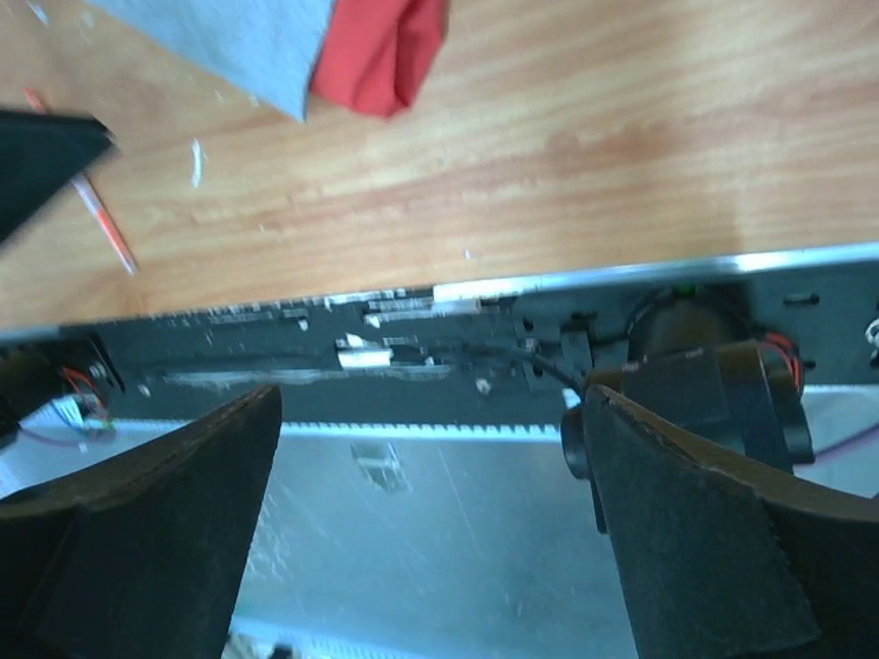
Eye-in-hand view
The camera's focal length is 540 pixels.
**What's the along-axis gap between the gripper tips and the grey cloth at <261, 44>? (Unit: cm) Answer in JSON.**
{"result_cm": 21.3}

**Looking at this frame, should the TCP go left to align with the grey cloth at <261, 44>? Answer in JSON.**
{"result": true}

